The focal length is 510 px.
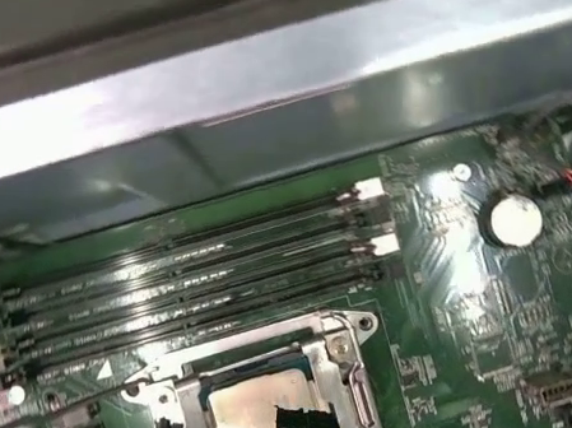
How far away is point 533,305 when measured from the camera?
0.203m

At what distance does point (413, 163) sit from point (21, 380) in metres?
0.172

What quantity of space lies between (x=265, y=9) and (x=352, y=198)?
0.147 meters

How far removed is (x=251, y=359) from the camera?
19.3 centimetres

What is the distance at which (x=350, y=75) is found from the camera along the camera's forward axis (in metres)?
0.050

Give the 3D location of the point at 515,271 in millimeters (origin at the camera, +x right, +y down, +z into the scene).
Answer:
(92, 23, 203)

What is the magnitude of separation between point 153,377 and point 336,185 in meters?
0.104

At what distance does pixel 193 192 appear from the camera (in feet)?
0.577

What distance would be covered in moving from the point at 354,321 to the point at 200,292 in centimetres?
6.2

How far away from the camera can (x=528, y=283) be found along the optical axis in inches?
8.00

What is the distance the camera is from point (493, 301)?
0.664 feet

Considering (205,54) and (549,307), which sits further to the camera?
(549,307)

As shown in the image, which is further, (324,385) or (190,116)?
(324,385)

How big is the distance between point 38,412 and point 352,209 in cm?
14.7

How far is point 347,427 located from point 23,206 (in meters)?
0.138

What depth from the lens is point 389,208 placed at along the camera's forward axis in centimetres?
19.6

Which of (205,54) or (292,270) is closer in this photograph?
(205,54)

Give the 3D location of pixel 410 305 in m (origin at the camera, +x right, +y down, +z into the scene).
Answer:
(0.050, 0.036, 0.201)

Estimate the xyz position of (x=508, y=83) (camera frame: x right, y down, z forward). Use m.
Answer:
(0.062, -0.037, 0.144)

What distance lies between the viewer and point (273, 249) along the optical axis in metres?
0.198

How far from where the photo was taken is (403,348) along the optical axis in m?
0.200
